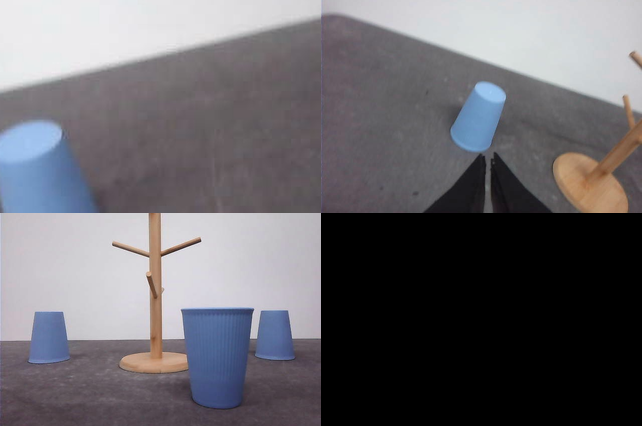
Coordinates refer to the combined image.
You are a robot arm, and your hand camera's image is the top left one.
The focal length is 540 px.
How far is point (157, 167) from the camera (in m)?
0.532
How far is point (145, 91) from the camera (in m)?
0.673
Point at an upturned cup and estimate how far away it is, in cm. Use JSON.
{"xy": [45, 200], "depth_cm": 40.2}
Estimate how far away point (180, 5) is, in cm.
71.4
